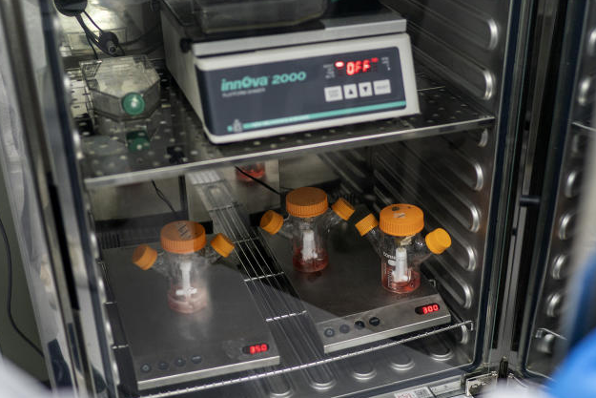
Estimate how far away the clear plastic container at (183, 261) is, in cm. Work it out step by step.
Opposite edges: (142, 244), (200, 310)
Physical size ≈ 18.9 cm
Size in pixels = √((200 - 142)² + (310 - 244)²) = 88 px
Focal length ≈ 730 px
Distance = focal length × physical size / size in pixels = 730 × 18.9 / 88 = 156.8 cm
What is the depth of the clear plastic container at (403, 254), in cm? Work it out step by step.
Opposite edges: (381, 209), (418, 287)
Physical size ≈ 19.2 cm
Size in pixels = √((418 - 381)² + (287 - 209)²) = 86 px
Distance = focal length × physical size / size in pixels = 730 × 19.2 / 86 = 163.0 cm
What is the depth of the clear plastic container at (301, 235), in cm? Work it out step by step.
Opposite edges: (341, 198), (303, 275)
Physical size ≈ 19.6 cm
Size in pixels = √((341 - 303)² + (275 - 198)²) = 86 px
Distance = focal length × physical size / size in pixels = 730 × 19.6 / 86 = 166.4 cm
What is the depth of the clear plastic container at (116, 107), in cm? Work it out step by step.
Opposite edges: (135, 56), (135, 148)
Physical size ≈ 16.6 cm
Size in pixels = 148 - 56 = 92 px
Distance = focal length × physical size / size in pixels = 730 × 16.6 / 92 = 131.7 cm
